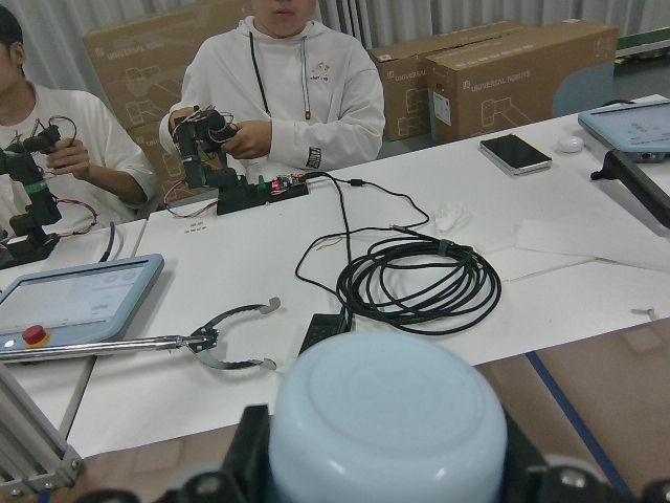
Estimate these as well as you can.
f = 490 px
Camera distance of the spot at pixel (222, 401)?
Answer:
About 600 mm.
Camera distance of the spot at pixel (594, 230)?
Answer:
About 739 mm.
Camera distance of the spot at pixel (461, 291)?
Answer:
About 666 mm.
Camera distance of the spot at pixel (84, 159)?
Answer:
About 1108 mm.
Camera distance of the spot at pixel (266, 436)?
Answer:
About 142 mm.
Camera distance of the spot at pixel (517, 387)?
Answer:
About 451 mm.
